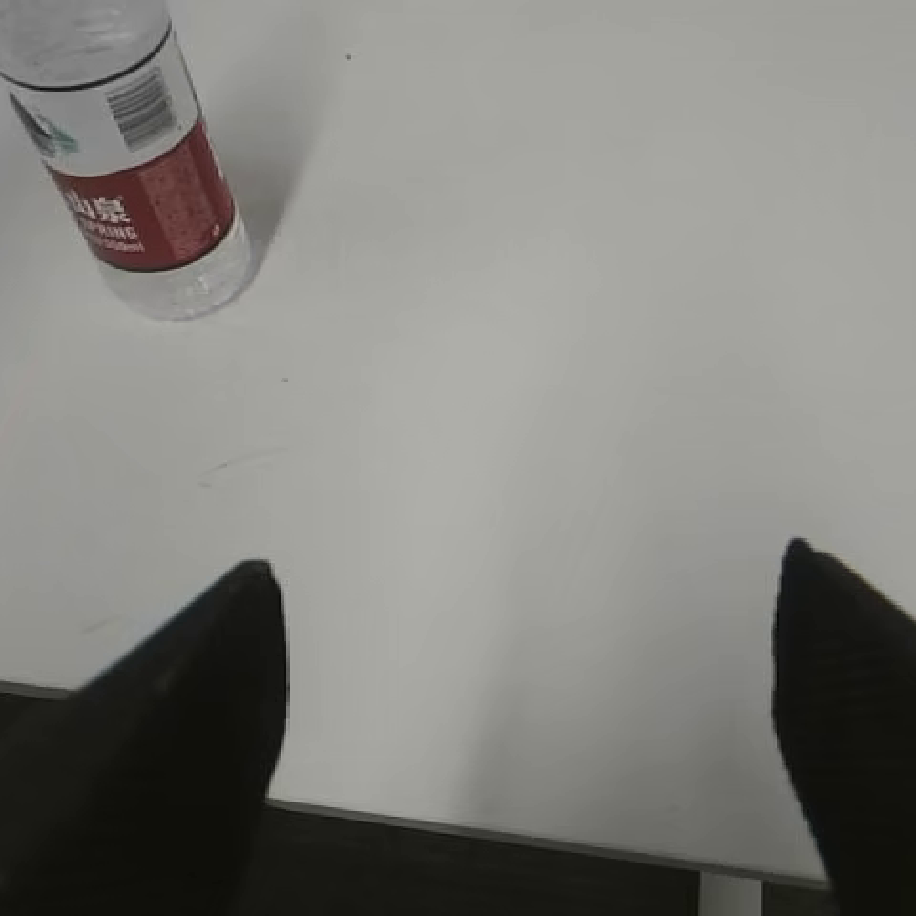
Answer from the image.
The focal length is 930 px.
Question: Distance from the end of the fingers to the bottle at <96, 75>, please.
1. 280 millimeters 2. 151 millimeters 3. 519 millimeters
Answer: 1

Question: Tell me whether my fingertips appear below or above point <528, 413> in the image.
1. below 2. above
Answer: 1

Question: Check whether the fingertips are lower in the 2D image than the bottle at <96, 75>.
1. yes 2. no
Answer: 1

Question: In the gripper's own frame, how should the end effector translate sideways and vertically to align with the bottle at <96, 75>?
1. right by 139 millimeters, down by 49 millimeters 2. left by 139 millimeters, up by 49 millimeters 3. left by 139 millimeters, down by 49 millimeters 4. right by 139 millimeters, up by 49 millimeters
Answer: 2

